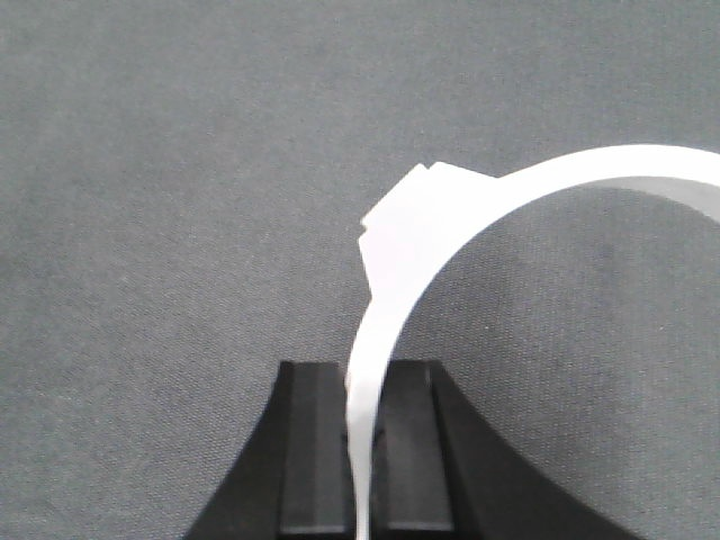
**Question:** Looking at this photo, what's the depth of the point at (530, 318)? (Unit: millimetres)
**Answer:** 290 mm, roughly.

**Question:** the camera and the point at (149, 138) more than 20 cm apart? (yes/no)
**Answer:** Yes.

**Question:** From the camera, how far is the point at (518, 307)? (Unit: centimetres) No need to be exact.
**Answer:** I'd estimate 29 cm.

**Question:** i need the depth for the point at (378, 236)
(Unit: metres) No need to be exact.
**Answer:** Roughly 0.13 m from the viewpoint.

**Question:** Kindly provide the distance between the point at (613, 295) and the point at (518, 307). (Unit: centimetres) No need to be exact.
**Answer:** Straight line: 5 cm.

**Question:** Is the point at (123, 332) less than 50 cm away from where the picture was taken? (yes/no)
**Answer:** Yes.

